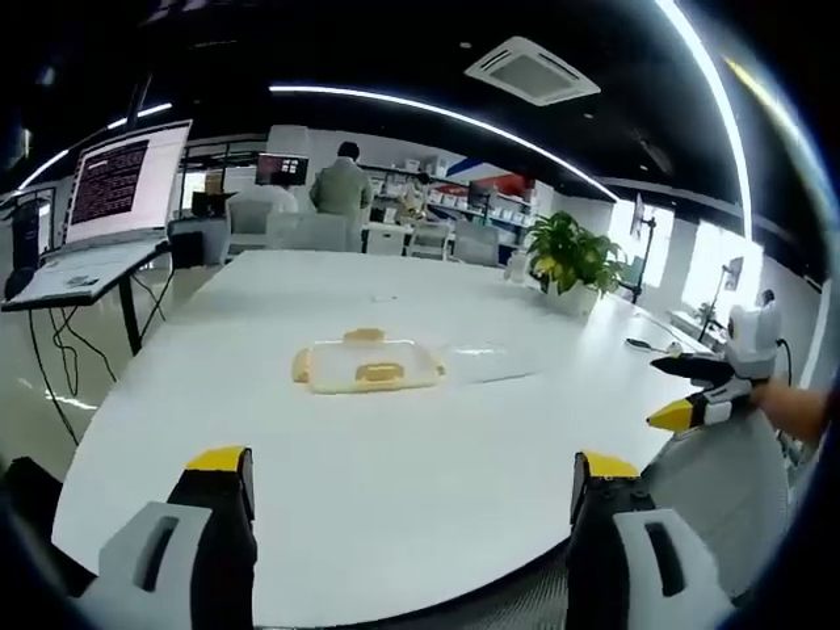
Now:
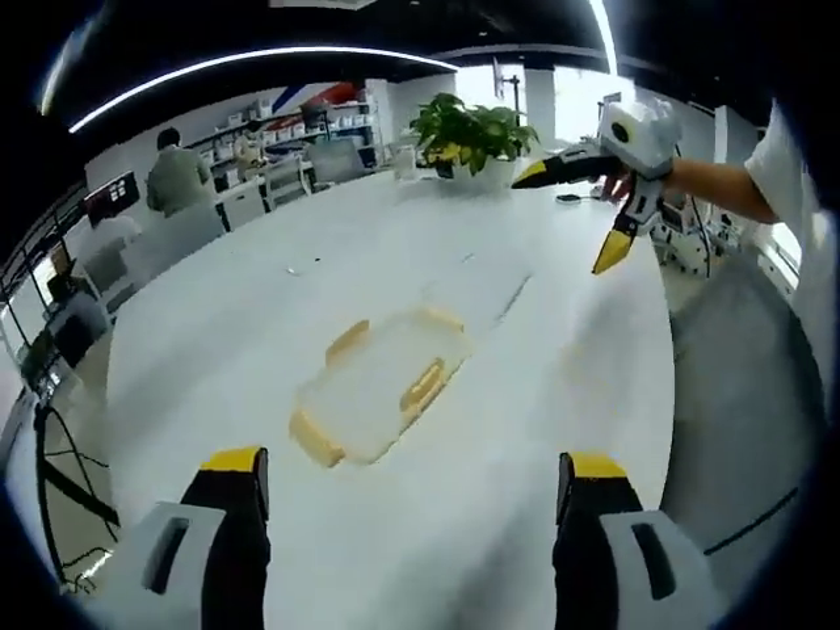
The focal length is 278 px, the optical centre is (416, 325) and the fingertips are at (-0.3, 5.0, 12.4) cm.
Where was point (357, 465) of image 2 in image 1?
[309, 388]
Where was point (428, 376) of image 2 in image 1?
[384, 368]
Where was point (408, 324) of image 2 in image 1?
[408, 350]
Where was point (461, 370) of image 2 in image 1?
[415, 388]
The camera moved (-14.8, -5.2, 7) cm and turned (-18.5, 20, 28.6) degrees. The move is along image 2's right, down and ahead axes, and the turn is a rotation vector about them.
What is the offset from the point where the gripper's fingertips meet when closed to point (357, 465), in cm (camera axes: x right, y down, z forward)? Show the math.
In image 1: (309, 388)
Lens distortion: noticeable, but triangulation still works here
Without the rotation = (309, 388) rotated by (18.5, -20, -28.6) degrees = (220, 379)
Shift in x = 220 − 357 = -137 px
Pixels from centre = 220 − 416 = -196 px
Depth = (focal length × move right − pixels from centre × move ahead) / shift = (278 × (-14.8) − (-196) × 7) / (-137) = (-4114.4 − (-1372)) / (-137) = -2742.4 / (-137) = 20.0 cm
Right of the camera ≈ -4.7 cm
Down from the camera ≈ 11.3 cm
Offset = (right, down, depth) − fingertips = (-4.7, 11.3, 20.0) − (-0.3, 5.0, 12.4) = (-4.4, 6.3, 7.6) cm
Would closing now pinch that exact spot? no
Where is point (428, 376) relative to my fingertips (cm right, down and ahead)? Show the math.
In image 1: (384, 368)
Lens distortion: small
Without the rotation = (384, 368) rotated by (18.5, -20, -28.6) degrees = (286, 317)
Shift in x = 286 − 428 = -142 px
Pixels from centre = 286 − 416 = -130 px
Depth = (focal length × move right − pixels from centre × move ahead) / shift = (278 × (-14.8) − (-130) × 7) / (-142) = (-4114.4 − (-910)) / (-142) = -3204.4 / (-142) = 22.6 cm
Right of the camera = (x − centre x) × depth / focal length = (428 − 416) × 22.6 / 278 = 1.0 cm
Down from the camera = (y − centre y) × depth / focal length = (376 − 325) × 22.6 / 278 = 4.1 cm
Offset = (right, down, depth) − fingertips = (1.0, 4.1, 22.6) − (-0.3, 5.0, 12.4) = (1.3, -0.9, 10.2) cm
Would closing now pinch that exact spot? no
